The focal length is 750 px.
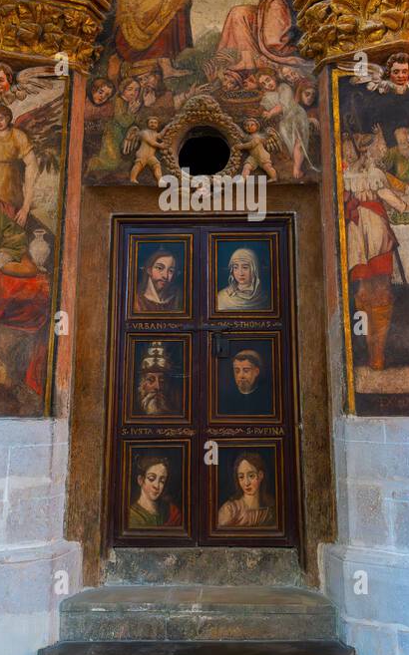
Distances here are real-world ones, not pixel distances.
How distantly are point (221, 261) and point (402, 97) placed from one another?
6.18ft

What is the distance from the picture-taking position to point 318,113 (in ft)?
19.0

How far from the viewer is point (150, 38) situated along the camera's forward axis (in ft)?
19.8

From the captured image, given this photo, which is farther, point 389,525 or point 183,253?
point 183,253

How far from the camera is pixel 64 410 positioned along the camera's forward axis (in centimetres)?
553

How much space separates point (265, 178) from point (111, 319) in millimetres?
1653

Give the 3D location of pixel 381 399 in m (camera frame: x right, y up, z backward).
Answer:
(1.20, -0.47, -5.17)

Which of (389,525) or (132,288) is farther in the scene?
(132,288)

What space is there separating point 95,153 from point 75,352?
1595 mm

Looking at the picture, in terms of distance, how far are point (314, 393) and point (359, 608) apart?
59.3 inches

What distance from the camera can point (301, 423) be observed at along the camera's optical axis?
5.82m

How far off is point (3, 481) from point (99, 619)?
3.73 feet

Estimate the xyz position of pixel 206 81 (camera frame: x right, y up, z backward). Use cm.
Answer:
(2, 201, -593)

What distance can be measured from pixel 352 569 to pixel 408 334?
62.4 inches

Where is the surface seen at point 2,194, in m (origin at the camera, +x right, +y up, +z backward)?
(-1.49, 0.99, -5.49)

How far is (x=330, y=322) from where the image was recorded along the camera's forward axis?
5.61m

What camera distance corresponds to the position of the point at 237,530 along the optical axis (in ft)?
19.1

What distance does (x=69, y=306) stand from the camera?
565cm

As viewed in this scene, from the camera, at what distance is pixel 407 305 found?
17.0 ft

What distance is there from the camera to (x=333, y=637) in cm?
520
